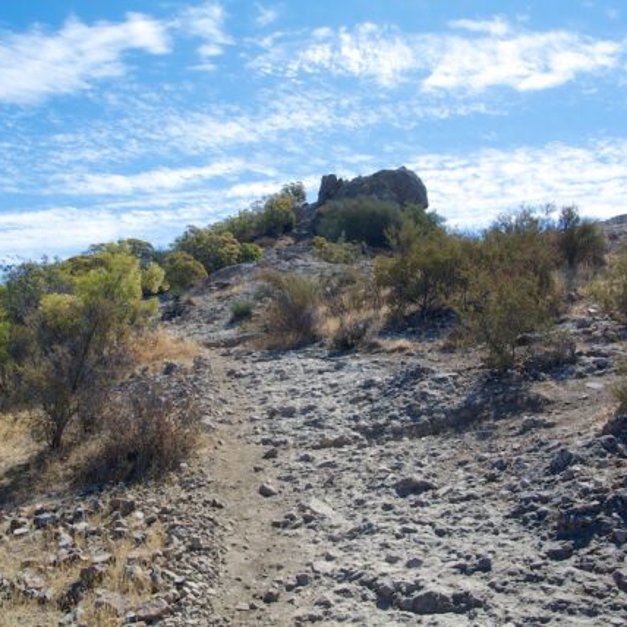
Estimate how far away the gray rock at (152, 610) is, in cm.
576.2
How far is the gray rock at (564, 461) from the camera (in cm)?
694.1
